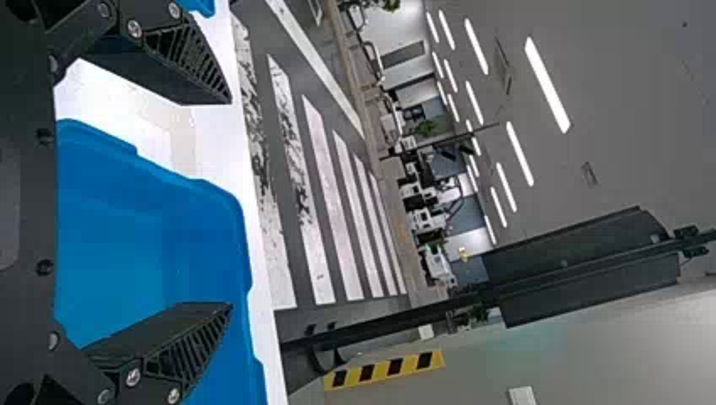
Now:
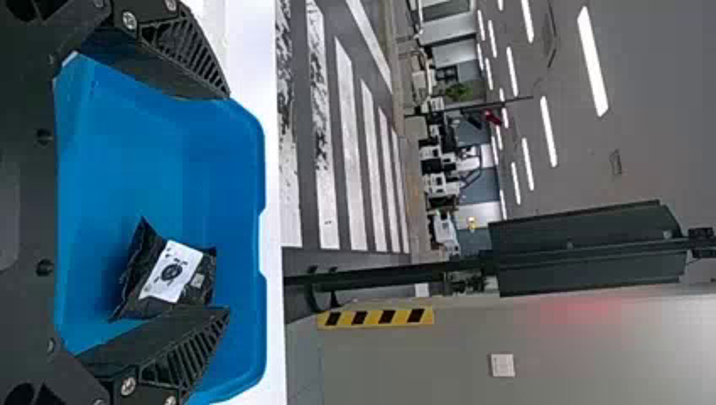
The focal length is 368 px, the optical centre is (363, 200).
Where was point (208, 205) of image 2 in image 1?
[191, 293]
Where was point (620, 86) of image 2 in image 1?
[577, 103]
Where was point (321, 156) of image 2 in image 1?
[304, 210]
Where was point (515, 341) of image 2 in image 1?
[531, 371]
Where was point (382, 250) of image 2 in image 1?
[379, 295]
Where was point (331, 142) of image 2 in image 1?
[312, 195]
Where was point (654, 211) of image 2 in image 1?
[637, 218]
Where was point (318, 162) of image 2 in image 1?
[301, 218]
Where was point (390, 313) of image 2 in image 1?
[398, 362]
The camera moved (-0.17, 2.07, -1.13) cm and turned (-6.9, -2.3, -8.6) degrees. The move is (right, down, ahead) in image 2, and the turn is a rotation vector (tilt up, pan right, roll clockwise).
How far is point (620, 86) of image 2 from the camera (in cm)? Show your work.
In image 1: (577, 103)
Lens distortion: small
With the camera's turn undone = (577, 103) rotated by (6.9, 2.3, 8.6) degrees = (622, 88)
Disparity in x = 622 - 620 = 2 px, too small to triangulate
Depth ≈ 363.7 cm
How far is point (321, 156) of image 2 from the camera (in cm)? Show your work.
In image 1: (304, 210)
Lens distortion: small
With the camera's turn undone = (304, 210) rotated by (6.9, 2.3, 8.6) degrees = (321, 158)
Disparity in y = 158 - 156 = 2 px, too small to triangulate
Depth ≈ 303.6 cm
